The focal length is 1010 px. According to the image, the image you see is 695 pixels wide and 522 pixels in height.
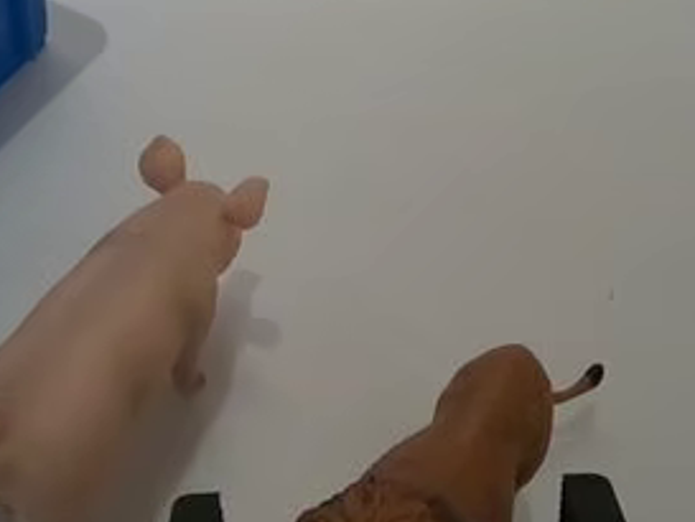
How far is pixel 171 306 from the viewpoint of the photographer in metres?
0.20

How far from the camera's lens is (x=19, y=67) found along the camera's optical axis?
1.000ft

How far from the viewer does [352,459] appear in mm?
228

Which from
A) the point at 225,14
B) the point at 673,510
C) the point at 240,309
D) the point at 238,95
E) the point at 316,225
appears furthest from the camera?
the point at 225,14

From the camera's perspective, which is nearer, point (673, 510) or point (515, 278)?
point (673, 510)

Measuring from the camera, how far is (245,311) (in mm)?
253

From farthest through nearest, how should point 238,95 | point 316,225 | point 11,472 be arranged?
point 238,95, point 316,225, point 11,472

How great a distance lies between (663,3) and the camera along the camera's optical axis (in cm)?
37.6

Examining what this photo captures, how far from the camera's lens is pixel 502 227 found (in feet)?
0.94

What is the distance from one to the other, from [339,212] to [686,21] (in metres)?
0.17

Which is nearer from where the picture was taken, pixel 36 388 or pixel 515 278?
pixel 36 388

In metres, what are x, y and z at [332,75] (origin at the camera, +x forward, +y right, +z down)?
(0.325, -0.005, -0.060)

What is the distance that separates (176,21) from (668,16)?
0.592 feet

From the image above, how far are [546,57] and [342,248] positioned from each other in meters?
0.12

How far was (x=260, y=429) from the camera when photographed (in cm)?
23.0

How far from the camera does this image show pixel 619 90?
1.108 ft

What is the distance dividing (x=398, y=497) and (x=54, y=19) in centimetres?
22.9

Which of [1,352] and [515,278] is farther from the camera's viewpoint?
[515,278]

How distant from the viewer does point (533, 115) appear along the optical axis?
1.063 ft

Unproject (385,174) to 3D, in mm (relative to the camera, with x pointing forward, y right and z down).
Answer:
(297, 11, -26)

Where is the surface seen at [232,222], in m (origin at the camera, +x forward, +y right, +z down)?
(0.220, -0.025, -0.008)

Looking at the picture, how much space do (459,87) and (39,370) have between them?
194mm

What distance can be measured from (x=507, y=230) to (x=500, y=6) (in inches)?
4.49
